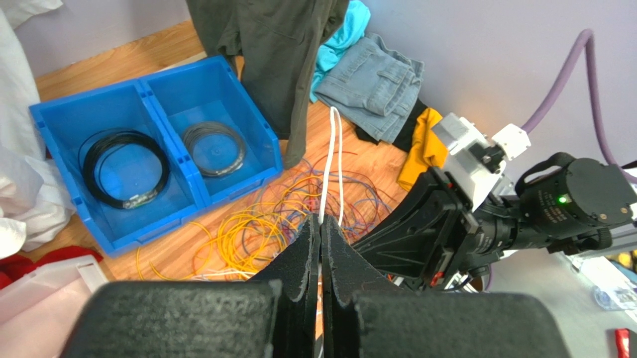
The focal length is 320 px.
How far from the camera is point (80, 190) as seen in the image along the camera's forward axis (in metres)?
0.444

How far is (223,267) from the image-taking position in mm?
552

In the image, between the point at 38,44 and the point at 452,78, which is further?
the point at 452,78

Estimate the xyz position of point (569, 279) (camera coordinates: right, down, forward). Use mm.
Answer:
(563, 222, 730)

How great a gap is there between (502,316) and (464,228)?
26.0cm

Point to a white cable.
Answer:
[331, 148]

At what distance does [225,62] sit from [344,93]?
10.87 inches

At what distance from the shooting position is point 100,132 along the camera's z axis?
1.843 ft

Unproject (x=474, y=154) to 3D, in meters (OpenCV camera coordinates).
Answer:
(0.116, -0.021, 0.246)

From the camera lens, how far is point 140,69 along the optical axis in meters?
0.669

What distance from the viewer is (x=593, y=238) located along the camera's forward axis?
1.014 ft

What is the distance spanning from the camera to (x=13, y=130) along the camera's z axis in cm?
47.5

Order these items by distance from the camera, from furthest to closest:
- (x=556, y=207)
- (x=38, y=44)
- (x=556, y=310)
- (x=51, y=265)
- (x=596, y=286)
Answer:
(x=596, y=286) → (x=556, y=310) → (x=38, y=44) → (x=51, y=265) → (x=556, y=207)

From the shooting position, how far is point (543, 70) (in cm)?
61.8

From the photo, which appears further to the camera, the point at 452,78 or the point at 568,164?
the point at 452,78

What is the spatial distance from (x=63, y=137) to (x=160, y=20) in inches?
13.64

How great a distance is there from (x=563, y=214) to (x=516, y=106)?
1.734 ft

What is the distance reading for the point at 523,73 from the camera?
0.643m
